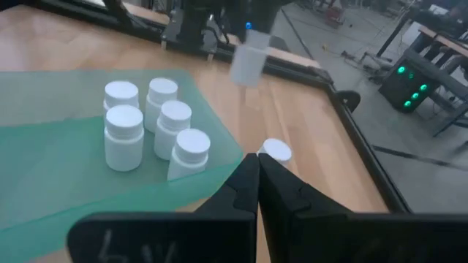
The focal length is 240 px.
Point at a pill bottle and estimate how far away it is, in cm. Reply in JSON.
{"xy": [163, 87], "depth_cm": 30.4}
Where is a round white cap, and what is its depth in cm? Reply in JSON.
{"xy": [192, 141], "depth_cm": 25.2}
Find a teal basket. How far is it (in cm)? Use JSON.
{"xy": [61, 185], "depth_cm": 24.6}
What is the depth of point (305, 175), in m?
0.372
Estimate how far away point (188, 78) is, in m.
0.350
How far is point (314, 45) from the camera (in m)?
4.011
